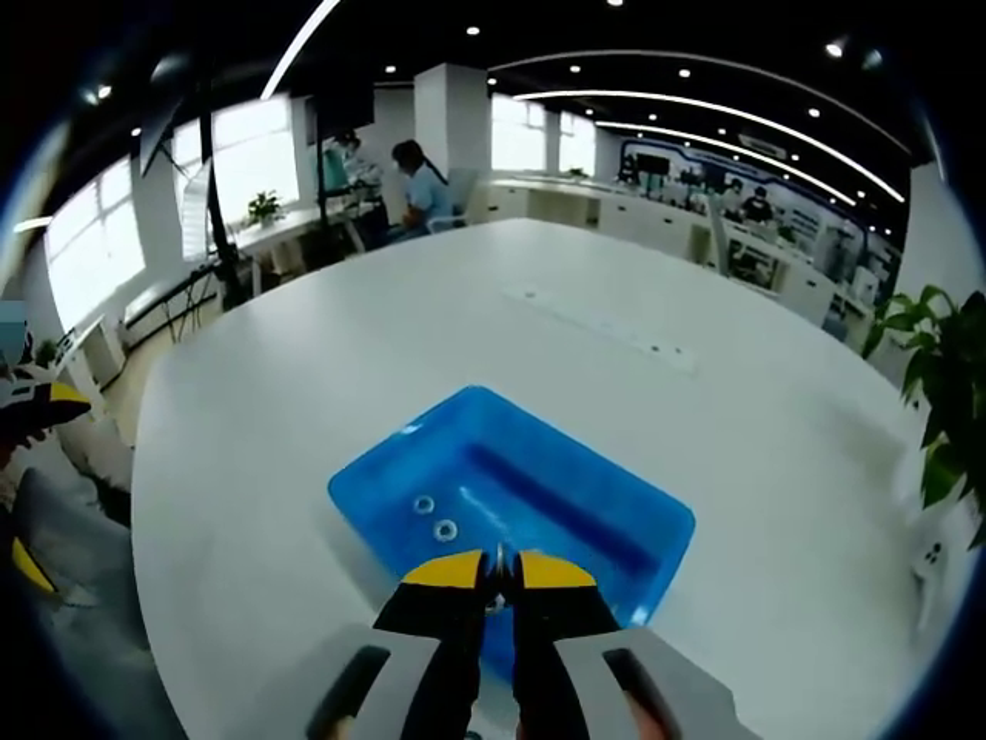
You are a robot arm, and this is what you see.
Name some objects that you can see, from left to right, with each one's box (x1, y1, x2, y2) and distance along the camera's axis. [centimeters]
- green leafy plant: [248, 191, 282, 225]; 200.7 cm
- blue plastic tray: [328, 387, 695, 677]; 23.0 cm
- office chair: [427, 168, 479, 234]; 183.6 cm
- white power strip: [504, 285, 696, 376]; 36.2 cm
- black computer monitor: [636, 154, 670, 176]; 354.9 cm
- black computer monitor: [703, 163, 726, 193]; 319.2 cm

